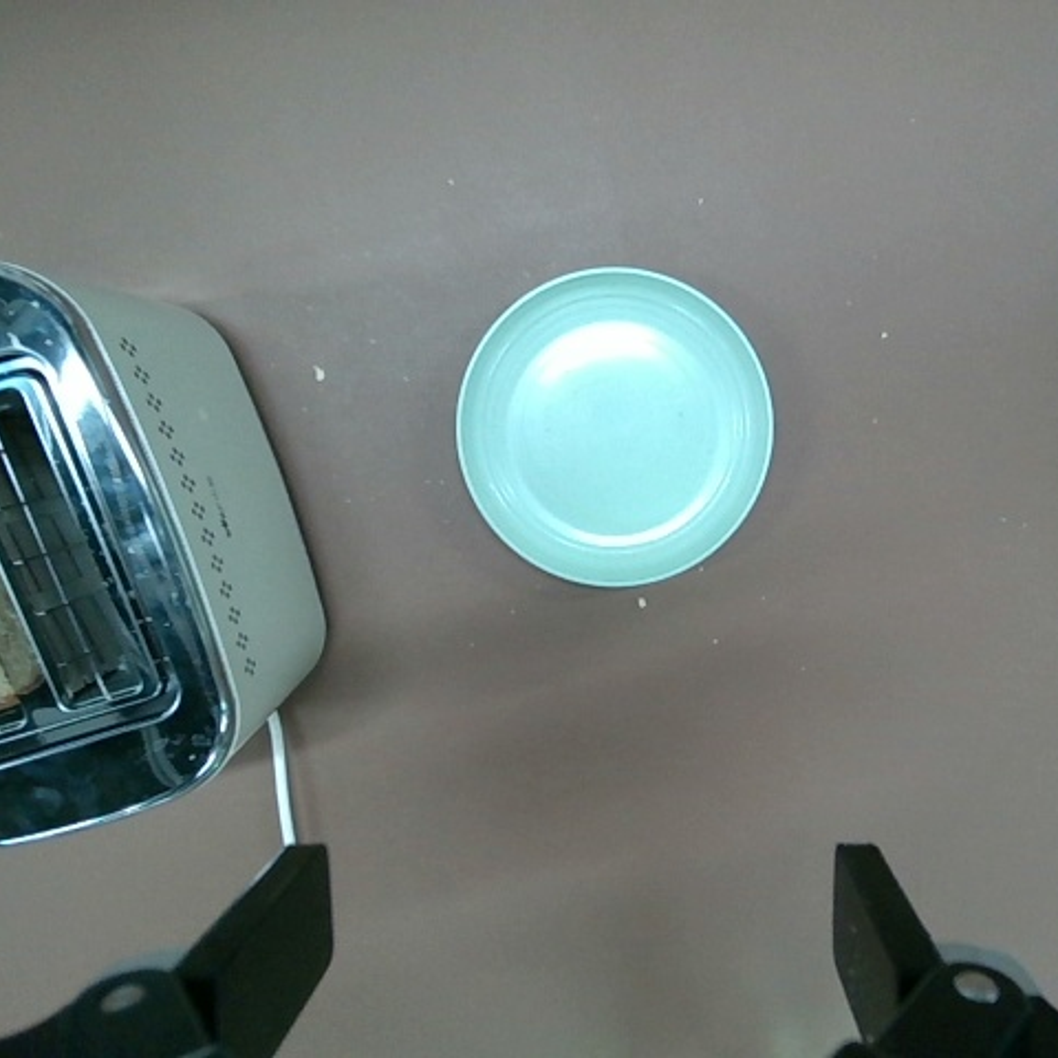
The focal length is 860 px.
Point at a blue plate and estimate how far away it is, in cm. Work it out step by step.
Position in the image: (616, 419)
Endpoints: (457, 427), (772, 427)
Apparent span = 772 - 457 = 315 px
Physical span ≈ 19.8 cm
Depth = focal length * physical span / apparent span = 860 * 19.8 / 315 = 54.1 cm
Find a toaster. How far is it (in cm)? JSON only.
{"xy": [100, 461], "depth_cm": 35.8}
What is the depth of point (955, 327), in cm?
56.8
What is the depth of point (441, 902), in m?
0.598
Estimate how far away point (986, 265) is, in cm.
56.4
